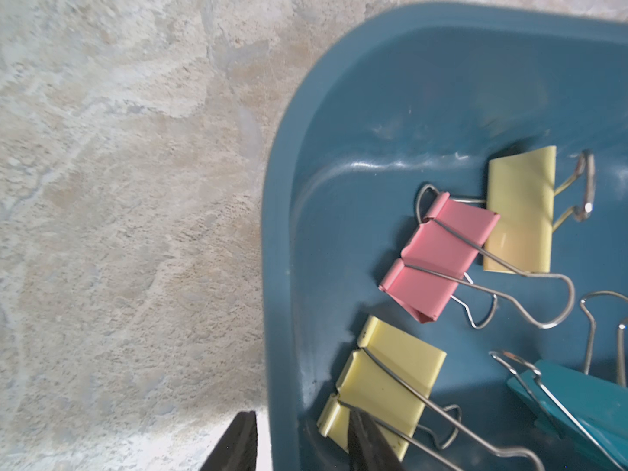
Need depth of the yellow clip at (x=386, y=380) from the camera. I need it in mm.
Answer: ~117 mm.
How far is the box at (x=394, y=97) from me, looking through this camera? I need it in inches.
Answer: ~4.0 in.
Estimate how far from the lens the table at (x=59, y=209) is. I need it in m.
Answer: ~0.102 m.
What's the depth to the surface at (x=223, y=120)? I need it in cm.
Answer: ~11.6 cm.
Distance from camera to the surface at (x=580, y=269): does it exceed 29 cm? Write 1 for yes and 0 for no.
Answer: 0
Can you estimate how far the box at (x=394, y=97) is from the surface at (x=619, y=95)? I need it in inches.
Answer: ~3.9 in.
